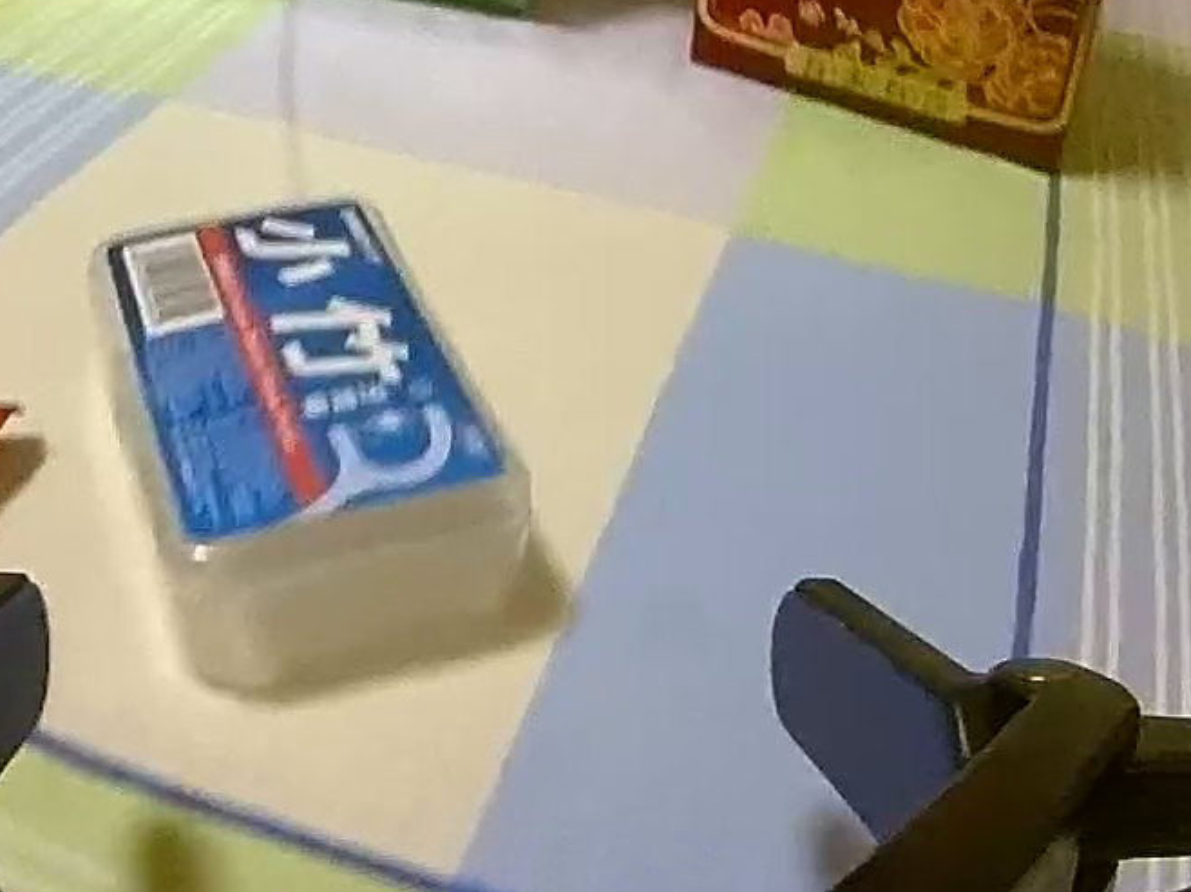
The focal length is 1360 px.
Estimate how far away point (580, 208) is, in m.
0.307
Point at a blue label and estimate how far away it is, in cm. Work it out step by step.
Pixel: (297, 380)
Edges: (144, 396), (435, 332)
Size in the image = √((435 − 144)² + (396 − 332)²) = 298 px
Actual size ≈ 4.8 cm
Distance = focal length × actual size ÷ size in the image = 1360 × 4.8 ÷ 298 = 21.9 cm
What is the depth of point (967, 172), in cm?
32.8
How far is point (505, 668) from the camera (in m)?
0.205
